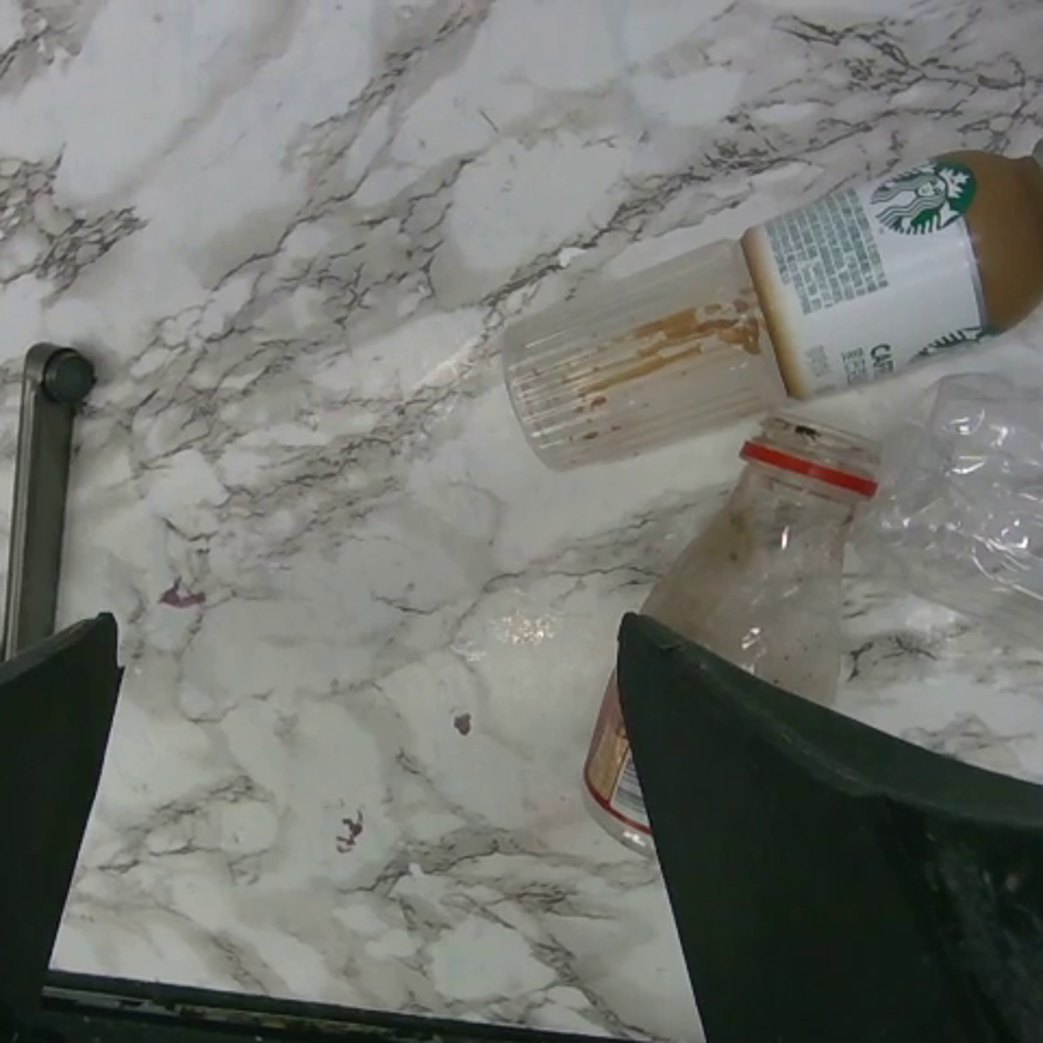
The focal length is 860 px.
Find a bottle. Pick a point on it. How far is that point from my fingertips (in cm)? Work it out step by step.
Where the fingertips would meet: pixel (364, 639), depth ≈ 14.9 cm
Bottle: pixel (920, 261), depth ≈ 21.6 cm
Forward = object depth - fingertip depth = 21.6 - 14.9 = 6.7 cm
Right of the fingertips ≈ 14.0 cm
Down from the fingertips ≈ -8.8 cm
Distance = √(forward² + right² + down²) = √(6.7² + 14.0² + (-8.8)²) = 17.8 cm
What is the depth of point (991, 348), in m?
0.254
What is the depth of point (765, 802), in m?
0.090
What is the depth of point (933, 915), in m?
0.062
